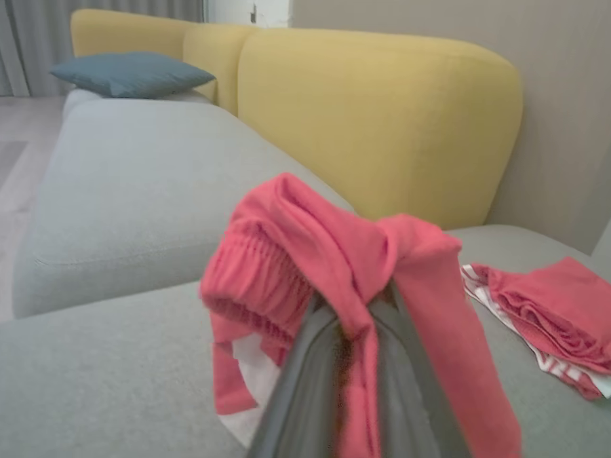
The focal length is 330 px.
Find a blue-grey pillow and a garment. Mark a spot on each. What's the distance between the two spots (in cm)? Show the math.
Blue-grey pillow: pixel (138, 74), depth ≈ 129.8 cm
Garment: pixel (575, 318), depth ≈ 33.4 cm
Difference in the image plane ≈ 130.8 cm
Depth difference = 129.8 − 33.4 = 96.4 cm
Straight-line distance = √(difference in the image plane² + depth difference²) = √(130.8² + 96.4²) = 162.5 cm
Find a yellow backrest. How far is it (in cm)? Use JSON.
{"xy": [388, 108], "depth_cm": 64.4}
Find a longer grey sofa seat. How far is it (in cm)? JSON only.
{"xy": [74, 385], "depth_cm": 23.6}
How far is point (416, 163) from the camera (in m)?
0.63
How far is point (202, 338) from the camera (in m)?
0.29
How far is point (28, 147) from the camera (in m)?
1.60
